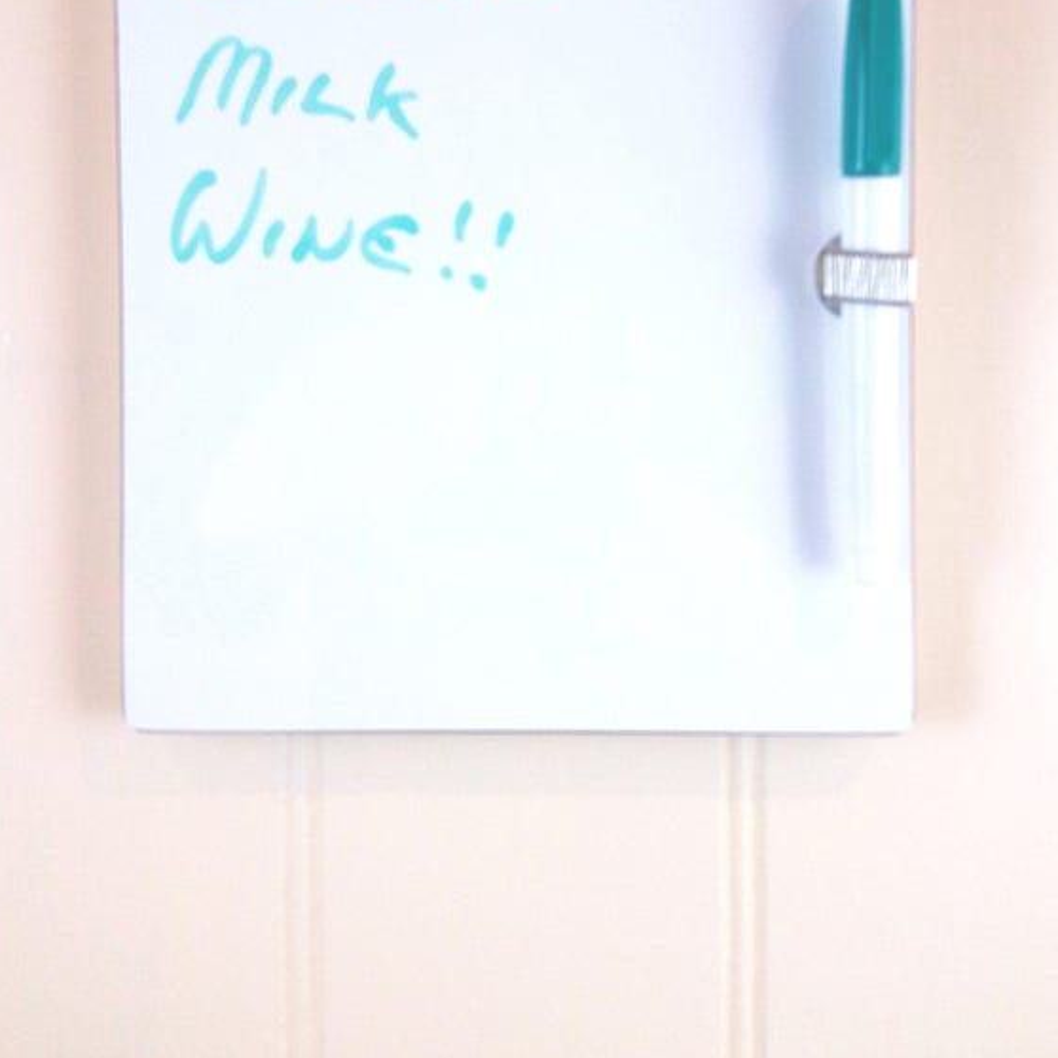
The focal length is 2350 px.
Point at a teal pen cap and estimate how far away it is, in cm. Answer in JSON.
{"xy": [873, 59], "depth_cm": 47.5}
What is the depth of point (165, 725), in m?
0.496
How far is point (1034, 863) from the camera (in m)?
0.504
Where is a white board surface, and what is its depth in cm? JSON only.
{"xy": [495, 291], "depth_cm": 49.4}
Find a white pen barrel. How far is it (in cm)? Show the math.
Position in the image: (875, 393)
Opposite edges: (871, 181), (878, 581)
Size in the image = sqrt((878 - 871)^2 + (581 - 181)^2) = 400 px
True size ≈ 8.2 cm
Depth = focal length * true size / size in the image = 2350 * 8.2 / 400 = 48.2 cm
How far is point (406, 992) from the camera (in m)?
0.505
